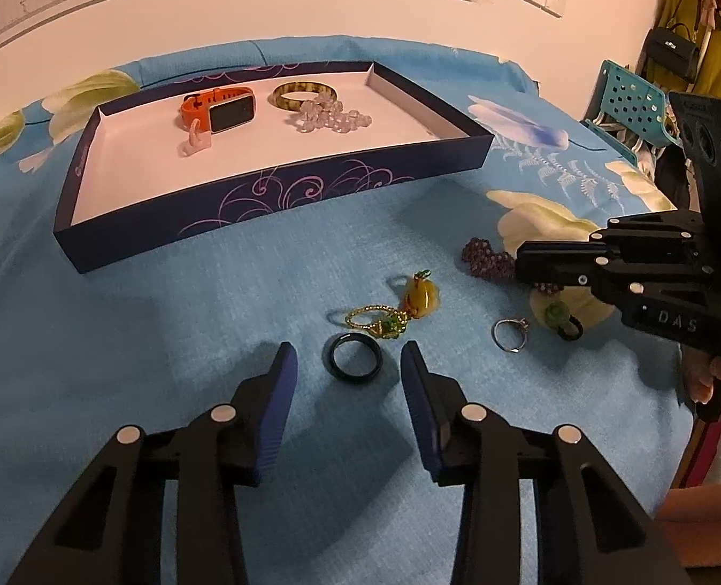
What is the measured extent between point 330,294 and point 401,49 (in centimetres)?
41.0

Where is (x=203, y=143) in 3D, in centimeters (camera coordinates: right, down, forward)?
(-11.4, -10.7, 20.2)

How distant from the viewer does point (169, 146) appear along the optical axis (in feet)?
0.665

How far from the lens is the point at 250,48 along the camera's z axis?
28.3 centimetres

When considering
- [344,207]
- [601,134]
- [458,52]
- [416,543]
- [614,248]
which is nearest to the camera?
[416,543]

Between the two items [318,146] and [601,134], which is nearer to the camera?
[318,146]

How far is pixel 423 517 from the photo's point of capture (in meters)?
0.099

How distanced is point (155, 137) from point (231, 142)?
0.237ft

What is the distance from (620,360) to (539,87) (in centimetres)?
70.4

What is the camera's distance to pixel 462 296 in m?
0.163

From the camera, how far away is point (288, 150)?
216mm

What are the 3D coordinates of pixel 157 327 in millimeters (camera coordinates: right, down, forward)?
(-90, 17, 126)

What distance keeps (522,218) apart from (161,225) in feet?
0.746

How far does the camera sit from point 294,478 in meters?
0.102

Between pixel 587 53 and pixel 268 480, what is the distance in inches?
40.11

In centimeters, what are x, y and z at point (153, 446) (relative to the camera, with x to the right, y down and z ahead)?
(-5.2, 4.1, 6.5)

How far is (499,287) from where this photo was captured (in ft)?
0.559

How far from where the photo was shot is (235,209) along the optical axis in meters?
0.161

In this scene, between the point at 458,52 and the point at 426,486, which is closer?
the point at 426,486

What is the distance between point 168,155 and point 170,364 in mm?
164

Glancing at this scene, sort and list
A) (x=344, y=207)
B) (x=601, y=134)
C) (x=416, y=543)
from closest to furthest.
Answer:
1. (x=416, y=543)
2. (x=344, y=207)
3. (x=601, y=134)

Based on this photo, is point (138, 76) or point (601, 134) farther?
point (601, 134)

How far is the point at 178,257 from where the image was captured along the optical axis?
0.149 meters
